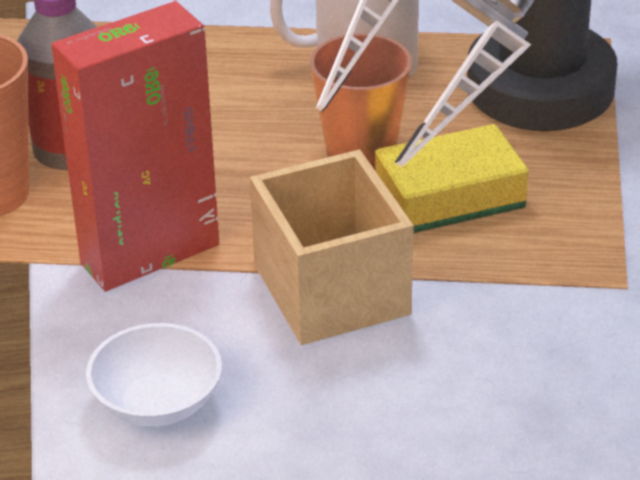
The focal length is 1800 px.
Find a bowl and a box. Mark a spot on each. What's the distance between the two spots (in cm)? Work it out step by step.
Bowl: pixel (154, 373), depth ~ 117.4 cm
Box: pixel (138, 143), depth ~ 118.6 cm
Gap across the image ~ 15.1 cm
Depth gap = 118.6 - 117.4 = 1.2 cm
Distance = sqrt(gap across the image**2 + depth gap**2) = sqrt(15.1**2 + 1.2**2) = 15.1 cm
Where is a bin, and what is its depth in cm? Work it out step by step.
Position in the image: (337, 268)
Opposite edges: (312, 161), (354, 330)
Size in the image = sqrt((354 - 312)**2 + (330 - 161)**2) = 174 px
True size ~ 11.9 cm
Depth = focal length * true size / size in the image = 1800 * 11.9 / 174 = 123.1 cm
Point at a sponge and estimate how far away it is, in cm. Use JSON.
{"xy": [456, 178], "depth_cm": 127.7}
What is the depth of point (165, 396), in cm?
115.7
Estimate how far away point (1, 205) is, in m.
1.304
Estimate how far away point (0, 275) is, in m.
2.722
